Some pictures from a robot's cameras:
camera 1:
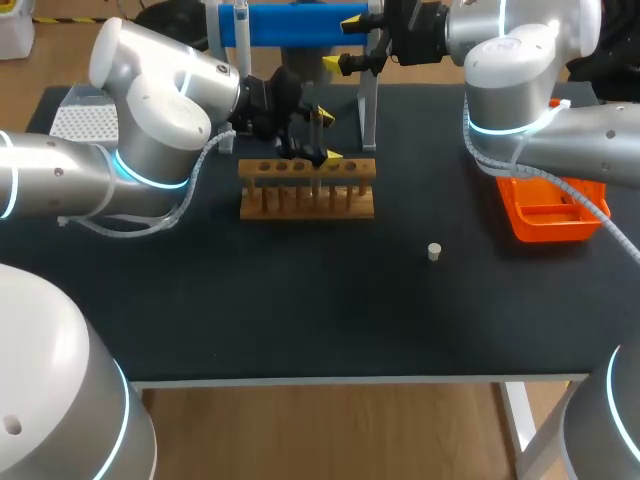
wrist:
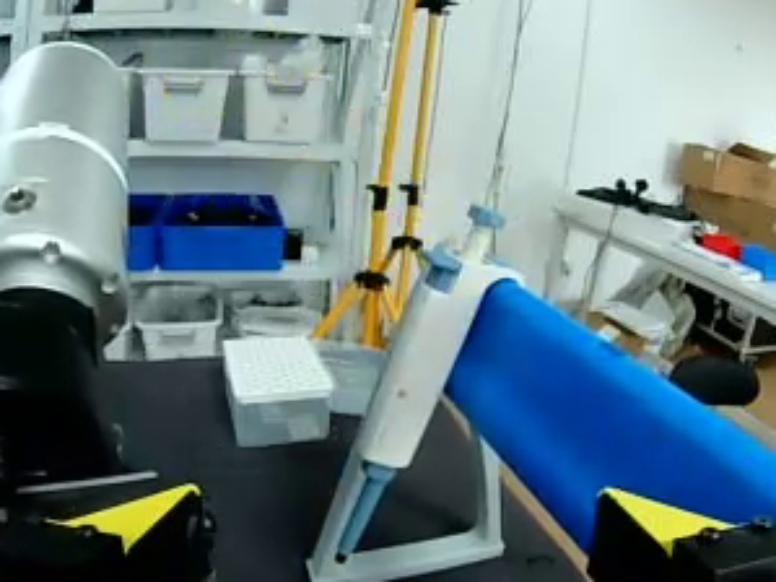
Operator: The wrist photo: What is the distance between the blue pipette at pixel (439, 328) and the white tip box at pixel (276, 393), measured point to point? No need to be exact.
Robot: The 3D distance between the blue pipette at pixel (439, 328) and the white tip box at pixel (276, 393) comes to 32 centimetres.
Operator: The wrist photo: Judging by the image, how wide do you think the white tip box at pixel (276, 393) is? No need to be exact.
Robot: Measured across, the white tip box at pixel (276, 393) comes to 11 centimetres.
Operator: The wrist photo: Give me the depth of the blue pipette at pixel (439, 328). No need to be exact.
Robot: The blue pipette at pixel (439, 328) is at a depth of 27 centimetres.
